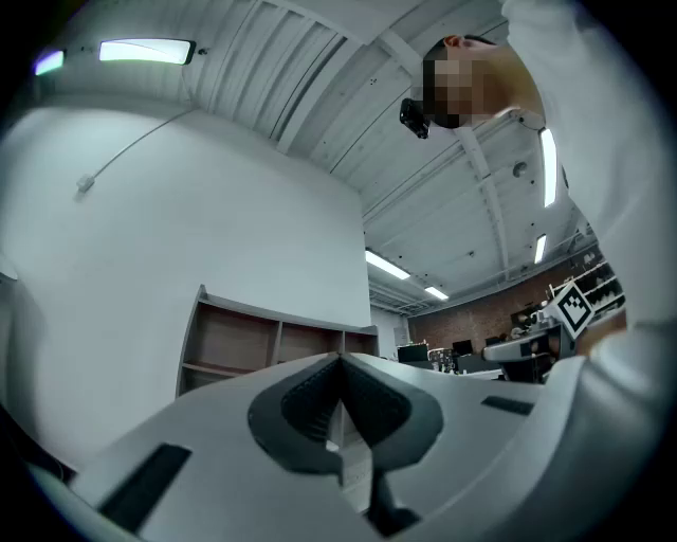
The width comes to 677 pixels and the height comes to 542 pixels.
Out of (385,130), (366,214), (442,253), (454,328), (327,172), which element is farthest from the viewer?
(454,328)

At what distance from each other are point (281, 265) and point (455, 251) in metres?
2.922

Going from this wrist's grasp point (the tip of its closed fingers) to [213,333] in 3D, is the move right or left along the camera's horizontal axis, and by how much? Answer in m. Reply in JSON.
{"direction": "left", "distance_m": 0.472}

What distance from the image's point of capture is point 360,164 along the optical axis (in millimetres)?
1440

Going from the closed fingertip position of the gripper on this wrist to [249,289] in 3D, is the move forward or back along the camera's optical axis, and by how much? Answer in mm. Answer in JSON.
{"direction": "forward", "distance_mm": 521}

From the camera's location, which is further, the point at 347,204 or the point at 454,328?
the point at 454,328

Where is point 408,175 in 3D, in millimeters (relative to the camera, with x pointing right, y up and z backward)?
(753, 1021, -1487)

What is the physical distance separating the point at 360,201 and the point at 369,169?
35.1 centimetres

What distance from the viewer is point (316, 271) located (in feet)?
2.961

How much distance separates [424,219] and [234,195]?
216.1 cm

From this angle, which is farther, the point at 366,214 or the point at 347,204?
the point at 366,214

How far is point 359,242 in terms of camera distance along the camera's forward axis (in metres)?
1.293

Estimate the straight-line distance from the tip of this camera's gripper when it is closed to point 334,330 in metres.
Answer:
0.630

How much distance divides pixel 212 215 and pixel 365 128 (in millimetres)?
1409

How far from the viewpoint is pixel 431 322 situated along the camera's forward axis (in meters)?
4.205

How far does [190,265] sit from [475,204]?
9.245 feet

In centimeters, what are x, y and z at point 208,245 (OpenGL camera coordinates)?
(-57.1, 11.0, -58.4)

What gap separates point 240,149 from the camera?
2.967ft

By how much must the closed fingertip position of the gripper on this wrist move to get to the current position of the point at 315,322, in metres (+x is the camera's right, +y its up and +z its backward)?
(-0.120, -0.201, -0.636)

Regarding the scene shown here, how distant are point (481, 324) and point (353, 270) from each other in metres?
4.468

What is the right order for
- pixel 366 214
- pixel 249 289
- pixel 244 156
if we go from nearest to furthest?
pixel 249 289, pixel 244 156, pixel 366 214

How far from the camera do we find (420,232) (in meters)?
2.167

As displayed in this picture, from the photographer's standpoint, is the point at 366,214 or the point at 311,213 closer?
the point at 311,213

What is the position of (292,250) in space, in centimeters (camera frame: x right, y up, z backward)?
(-25.5, 10.8, -85.5)

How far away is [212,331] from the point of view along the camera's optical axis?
0.476 metres

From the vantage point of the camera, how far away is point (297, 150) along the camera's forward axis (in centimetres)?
132.2

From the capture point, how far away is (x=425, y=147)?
121.3 centimetres
